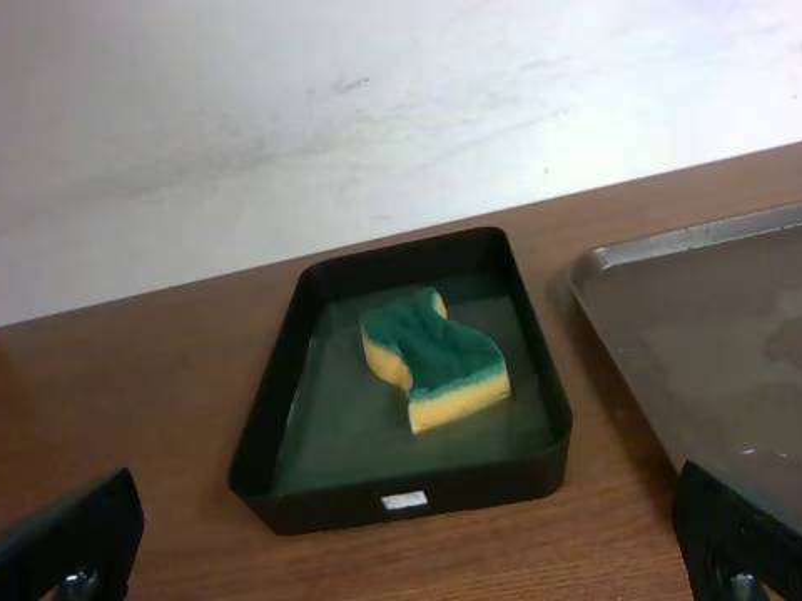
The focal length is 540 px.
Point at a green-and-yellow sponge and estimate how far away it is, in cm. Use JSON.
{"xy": [430, 356], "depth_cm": 35.8}
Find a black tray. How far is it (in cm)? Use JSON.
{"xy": [333, 468], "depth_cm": 33.1}
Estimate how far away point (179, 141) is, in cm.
57.0
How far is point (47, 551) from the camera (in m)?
0.071
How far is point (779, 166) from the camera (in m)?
0.550
